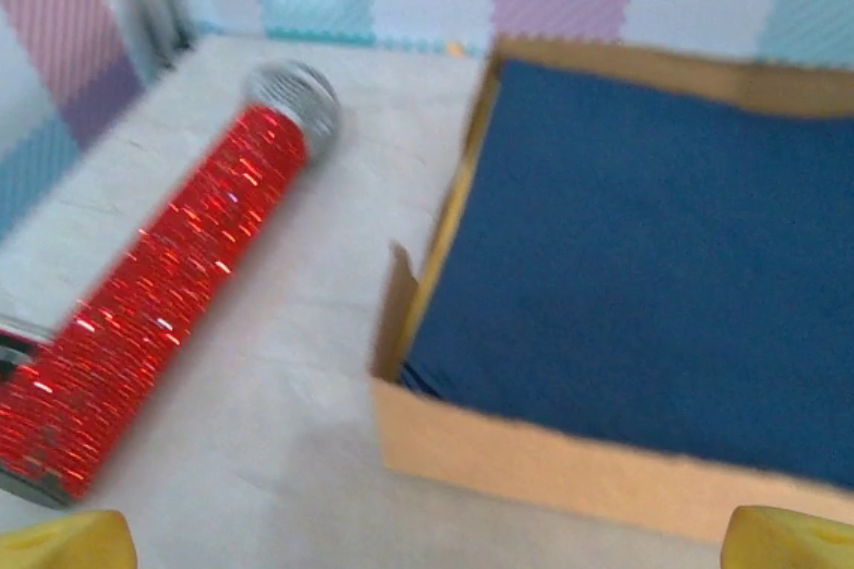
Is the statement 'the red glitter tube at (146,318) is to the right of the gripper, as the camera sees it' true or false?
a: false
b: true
a

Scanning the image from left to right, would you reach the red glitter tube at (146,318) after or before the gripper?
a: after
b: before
b

